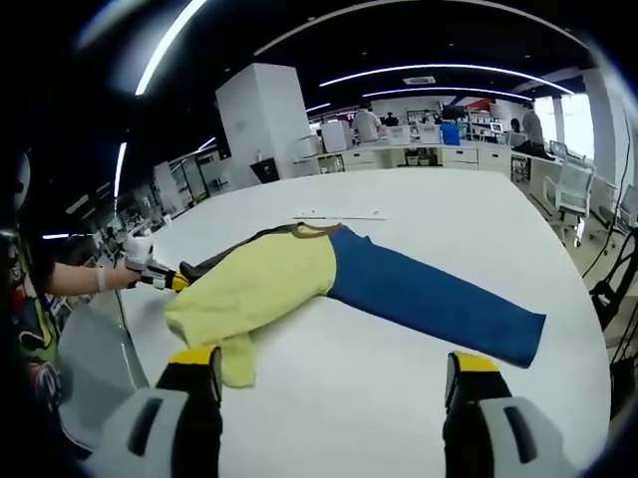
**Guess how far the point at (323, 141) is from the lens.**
Around 2395 mm.

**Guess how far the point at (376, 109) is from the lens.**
Around 5335 mm.

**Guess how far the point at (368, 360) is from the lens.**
Around 206 mm.

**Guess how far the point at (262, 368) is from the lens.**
Around 219 mm.

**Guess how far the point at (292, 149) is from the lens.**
Around 2872 mm.

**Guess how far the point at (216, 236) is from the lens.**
Around 680 mm.

